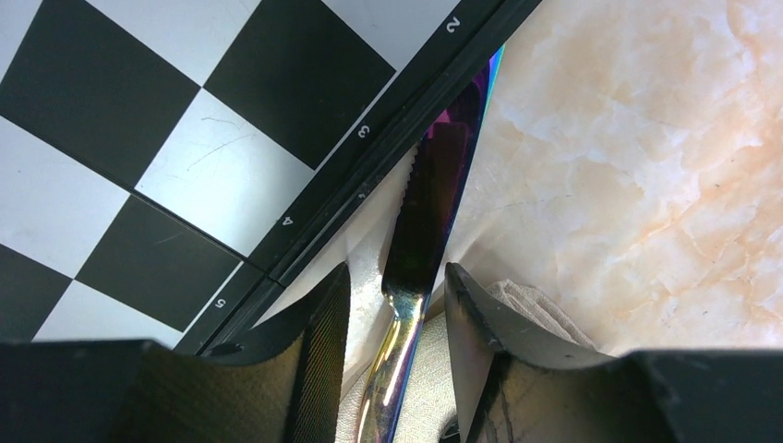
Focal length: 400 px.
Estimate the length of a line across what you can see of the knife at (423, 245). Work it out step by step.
True size ≈ 1.9 cm
Endpoints: (392, 236), (443, 251)
Size in pixels = √((443 - 392)² + (251 - 236)²) = 53 px
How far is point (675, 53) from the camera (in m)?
0.131
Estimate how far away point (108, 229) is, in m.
0.114
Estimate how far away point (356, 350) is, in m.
0.170
